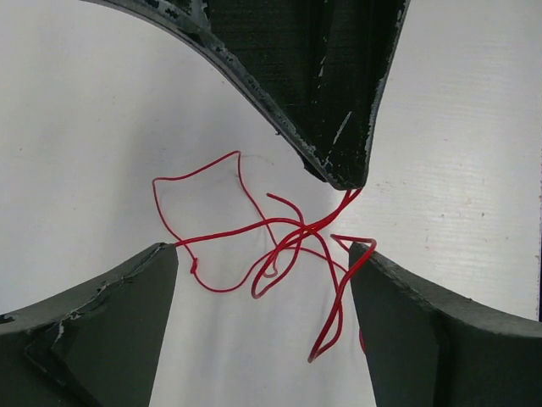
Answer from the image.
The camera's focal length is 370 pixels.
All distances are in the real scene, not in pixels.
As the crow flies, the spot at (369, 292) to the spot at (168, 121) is 245 mm.
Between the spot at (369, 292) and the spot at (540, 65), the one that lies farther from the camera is the spot at (540, 65).
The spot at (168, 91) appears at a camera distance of 317 mm.
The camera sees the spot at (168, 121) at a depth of 312 mm.
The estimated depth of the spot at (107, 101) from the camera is 322 mm.
